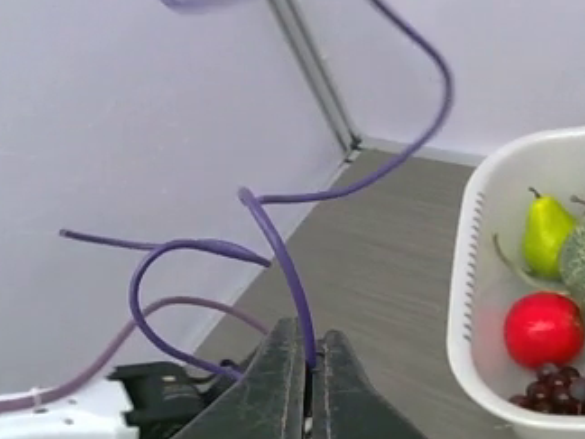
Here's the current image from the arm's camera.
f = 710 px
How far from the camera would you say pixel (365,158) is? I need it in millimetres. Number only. 1103
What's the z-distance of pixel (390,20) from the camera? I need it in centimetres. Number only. 91.7
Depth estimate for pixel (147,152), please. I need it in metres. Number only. 0.912
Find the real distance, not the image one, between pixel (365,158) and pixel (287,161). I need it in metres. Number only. 0.122
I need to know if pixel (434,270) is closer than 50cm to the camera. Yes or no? no
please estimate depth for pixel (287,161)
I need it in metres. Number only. 1.086
